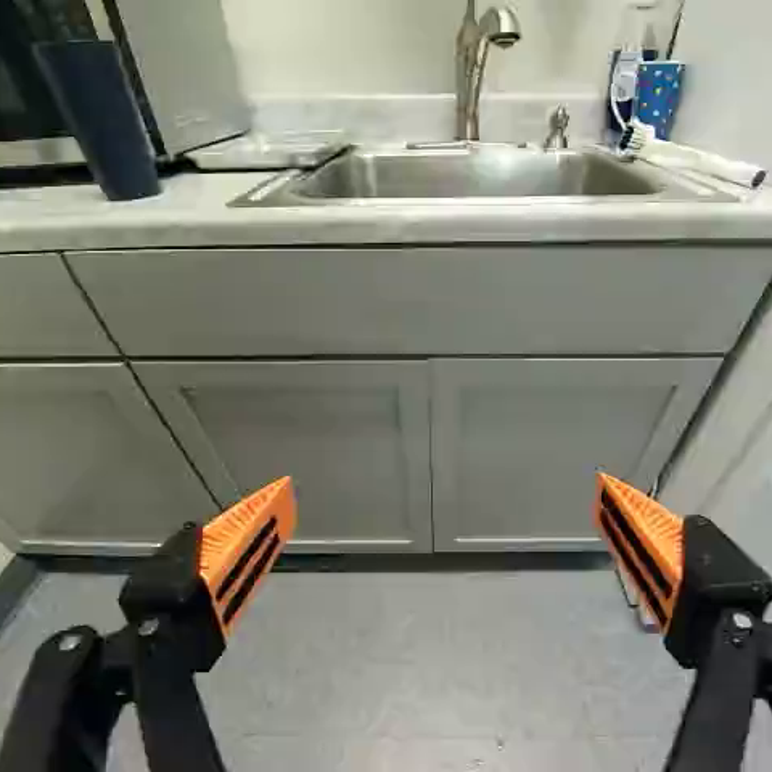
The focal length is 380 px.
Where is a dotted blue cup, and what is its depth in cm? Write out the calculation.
Position in the image: (658, 95)
Edges: (636, 95), (679, 102)
Size in pixels = sqrt((679 - 636)^2 + (102 - 95)^2) = 44 px
True size ≈ 7.9 cm
Distance = focal length * true size / size in pixels = 380 * 7.9 / 44 = 68.2 cm
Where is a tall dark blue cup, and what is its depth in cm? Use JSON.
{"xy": [82, 71], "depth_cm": 38.3}
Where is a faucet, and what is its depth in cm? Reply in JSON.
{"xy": [497, 28], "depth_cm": 52.9}
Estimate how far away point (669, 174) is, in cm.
53.5
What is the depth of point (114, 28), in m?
0.44
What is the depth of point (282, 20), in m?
0.72
